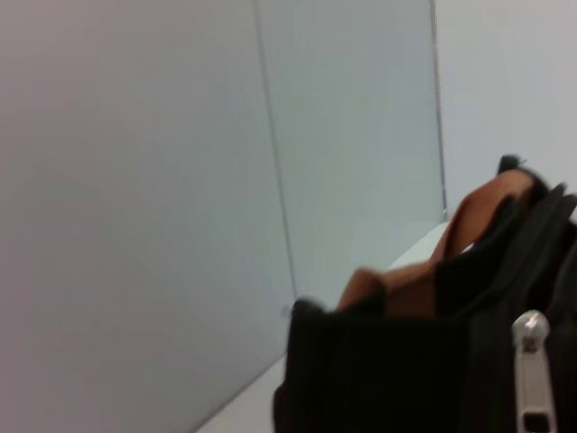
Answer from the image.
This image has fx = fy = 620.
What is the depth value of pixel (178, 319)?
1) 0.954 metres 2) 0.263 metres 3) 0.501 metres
3) 0.501 metres
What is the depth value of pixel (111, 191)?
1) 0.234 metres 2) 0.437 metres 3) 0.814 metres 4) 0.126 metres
2) 0.437 metres
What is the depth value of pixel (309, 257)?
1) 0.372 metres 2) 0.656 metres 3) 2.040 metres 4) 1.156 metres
2) 0.656 metres
